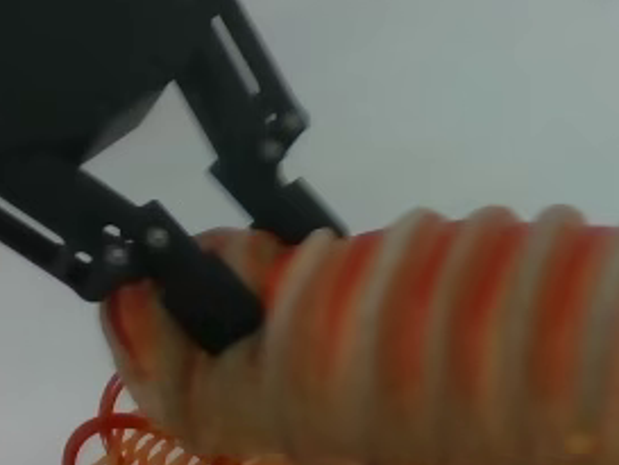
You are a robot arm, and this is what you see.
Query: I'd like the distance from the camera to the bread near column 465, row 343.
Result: about 27.7 cm
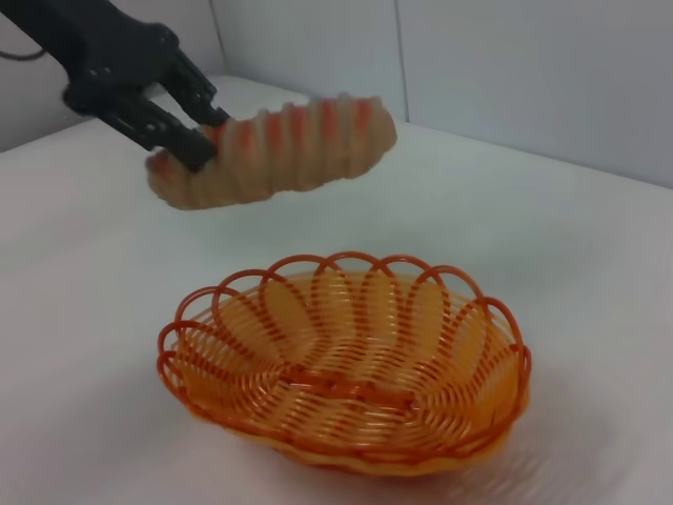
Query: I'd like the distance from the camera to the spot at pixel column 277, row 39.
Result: about 81.6 cm
